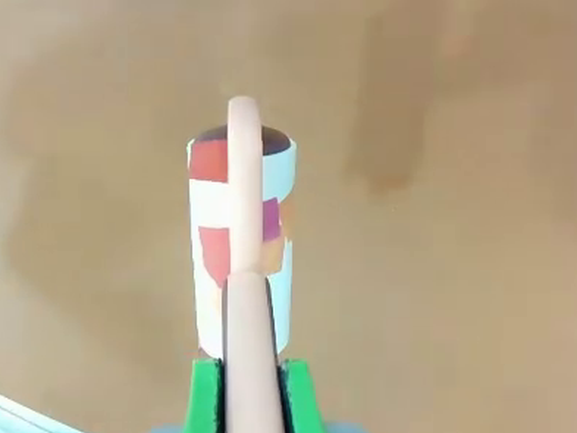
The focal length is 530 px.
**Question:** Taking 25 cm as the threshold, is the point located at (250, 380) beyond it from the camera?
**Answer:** No.

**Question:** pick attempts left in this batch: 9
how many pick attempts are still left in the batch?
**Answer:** There are 9 pick attempts left.

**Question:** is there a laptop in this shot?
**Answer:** No, there's no laptop in view.

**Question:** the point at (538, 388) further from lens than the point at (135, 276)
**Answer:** No.

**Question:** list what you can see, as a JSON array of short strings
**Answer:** ["white cylindrical object with coloured patches", "pale beige bar", "green gripper parts", "brown surface"]

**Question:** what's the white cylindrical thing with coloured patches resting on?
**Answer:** on the brown surface

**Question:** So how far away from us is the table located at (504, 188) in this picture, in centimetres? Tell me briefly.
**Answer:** Looks like 36.6 cm.

